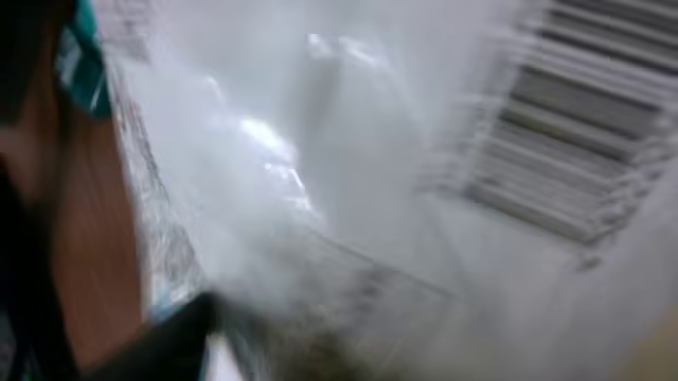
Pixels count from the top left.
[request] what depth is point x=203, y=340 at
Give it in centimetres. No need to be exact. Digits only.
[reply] 8
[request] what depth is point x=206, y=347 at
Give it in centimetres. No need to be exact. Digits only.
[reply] 8
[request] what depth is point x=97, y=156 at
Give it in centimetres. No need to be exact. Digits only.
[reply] 25
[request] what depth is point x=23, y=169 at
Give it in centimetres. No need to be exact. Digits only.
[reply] 37
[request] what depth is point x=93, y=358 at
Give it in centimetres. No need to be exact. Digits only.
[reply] 25
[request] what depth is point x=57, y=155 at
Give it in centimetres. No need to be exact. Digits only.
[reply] 31
